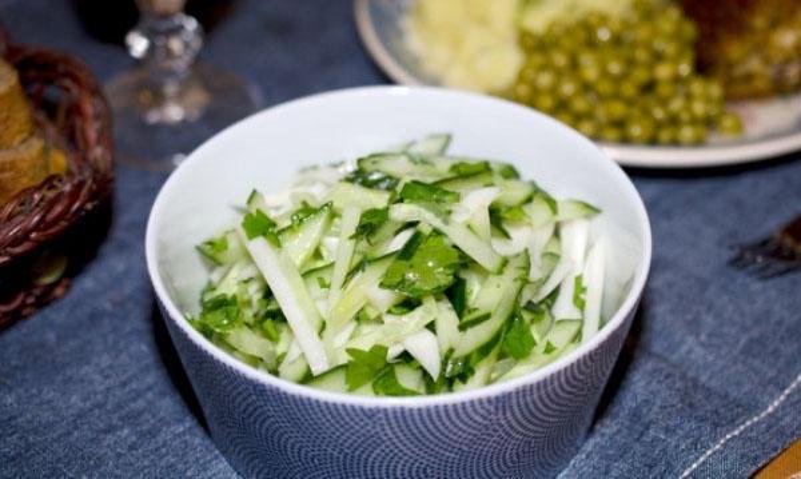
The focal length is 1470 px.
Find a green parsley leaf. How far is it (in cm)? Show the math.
Location: (423, 267)
Edge pixels: (382, 287), (457, 250)
Apparent size = √((457 - 382)² + (287 - 250)²) = 84 px
Physical size ≈ 2.5 cm
Distance from the camera = focal length · physical size / apparent size = 1470 · 2.5 / 84 = 43.8 cm
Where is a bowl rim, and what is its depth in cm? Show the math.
Location: (422, 398)
Edge pixels: (146, 258), (646, 270)
Apparent size = √((646 - 146)² + (270 - 258)²) = 500 px
Physical size ≈ 13.9 cm
Distance from the camera = focal length · physical size / apparent size = 1470 · 13.9 / 500 = 40.9 cm
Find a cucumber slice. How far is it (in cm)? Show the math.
Location: (290, 298)
Edge pixels: (240, 230), (327, 368)
Apparent size = √((327 - 240)² + (368 - 230)²) = 163 px
Physical size ≈ 4.9 cm
Distance from the camera = focal length · physical size / apparent size = 1470 · 4.9 / 163 = 44.2 cm
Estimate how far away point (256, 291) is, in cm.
45.8
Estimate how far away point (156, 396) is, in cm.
49.2
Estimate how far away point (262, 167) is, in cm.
51.1
